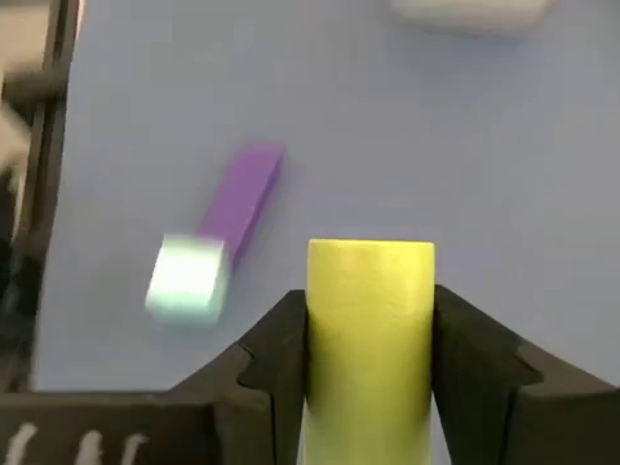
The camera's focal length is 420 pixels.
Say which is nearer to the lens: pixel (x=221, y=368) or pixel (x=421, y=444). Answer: pixel (x=221, y=368)
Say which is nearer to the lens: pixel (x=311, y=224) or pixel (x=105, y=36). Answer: pixel (x=311, y=224)
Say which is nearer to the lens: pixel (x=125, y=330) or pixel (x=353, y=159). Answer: pixel (x=125, y=330)
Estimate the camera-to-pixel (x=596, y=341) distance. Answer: 0.226 metres
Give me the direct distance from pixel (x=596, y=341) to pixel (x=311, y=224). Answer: 0.171 metres
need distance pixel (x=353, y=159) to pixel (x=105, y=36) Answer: 0.205 metres
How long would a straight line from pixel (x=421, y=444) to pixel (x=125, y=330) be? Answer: 0.175 metres
